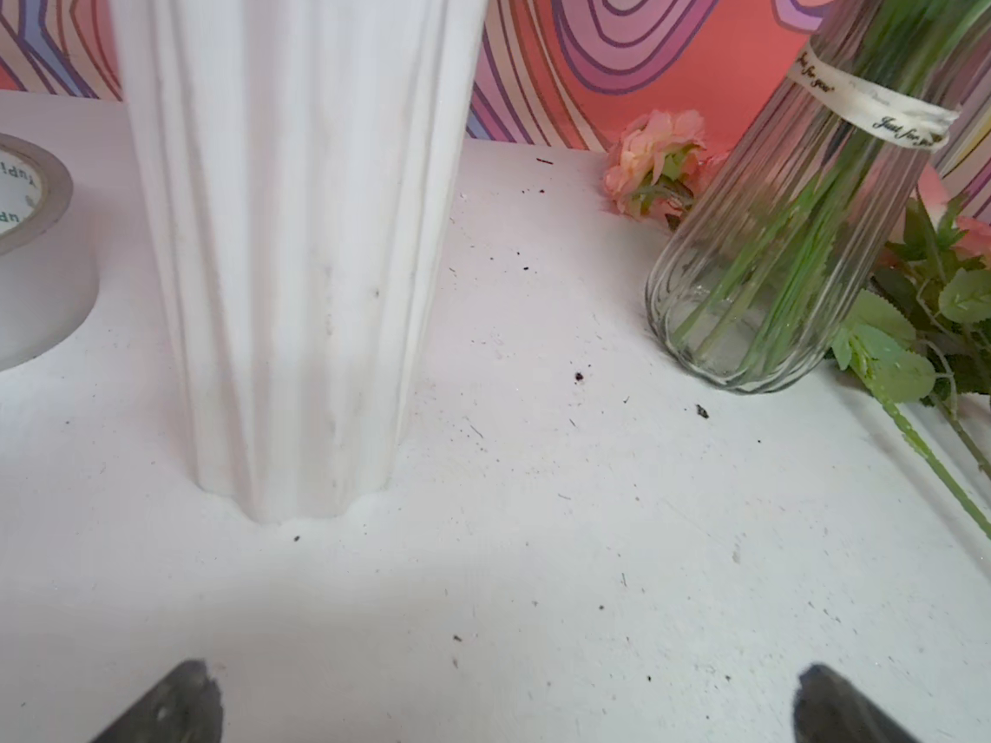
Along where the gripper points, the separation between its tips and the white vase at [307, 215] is 6.7 centimeters.
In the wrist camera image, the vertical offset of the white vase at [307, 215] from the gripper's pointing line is 5.8 centimeters up.
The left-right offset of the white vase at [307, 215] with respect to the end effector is 4.2 centimeters left.
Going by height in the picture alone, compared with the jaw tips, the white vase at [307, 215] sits higher.
